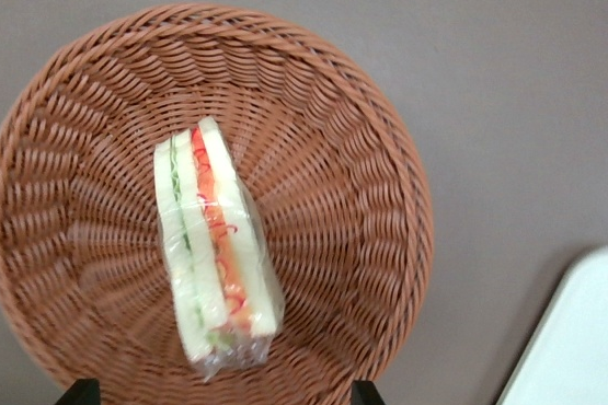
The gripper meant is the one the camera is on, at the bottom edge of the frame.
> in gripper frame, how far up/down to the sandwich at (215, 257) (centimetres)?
3.8 centimetres up
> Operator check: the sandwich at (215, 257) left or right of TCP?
left
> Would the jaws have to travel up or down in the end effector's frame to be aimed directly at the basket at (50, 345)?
down
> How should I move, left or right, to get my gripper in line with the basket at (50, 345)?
left
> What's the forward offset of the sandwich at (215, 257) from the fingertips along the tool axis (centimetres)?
about 7.0 centimetres
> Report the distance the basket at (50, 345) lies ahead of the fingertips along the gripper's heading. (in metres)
about 0.137 metres
